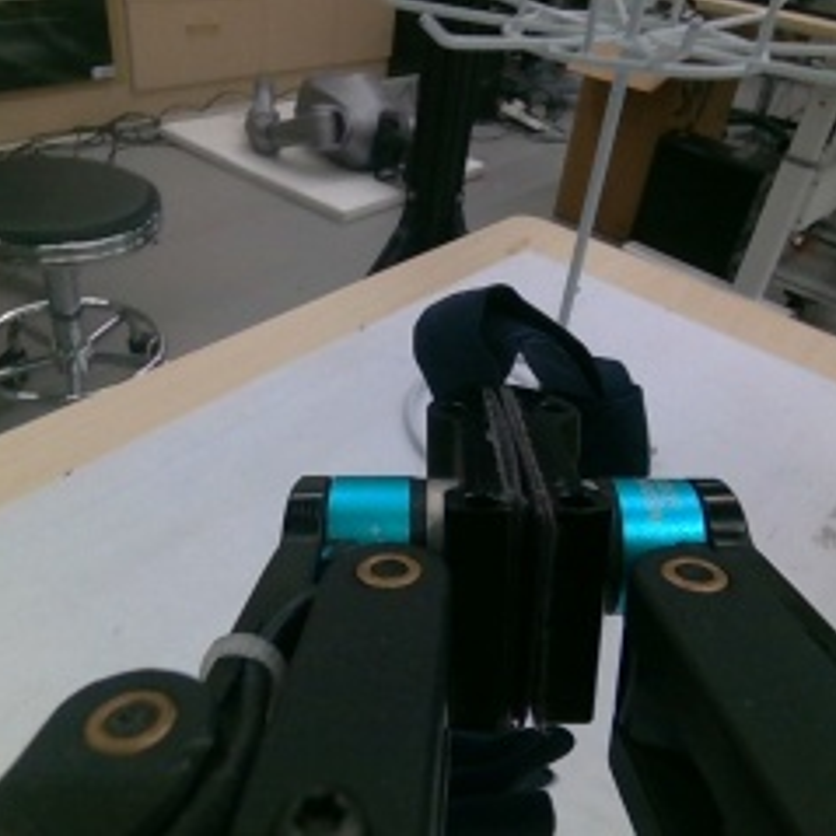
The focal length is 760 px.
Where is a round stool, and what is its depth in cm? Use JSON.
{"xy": [50, 215], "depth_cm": 105.0}
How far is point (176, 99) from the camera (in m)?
2.670
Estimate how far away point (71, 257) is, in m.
1.035
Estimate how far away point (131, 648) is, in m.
0.285
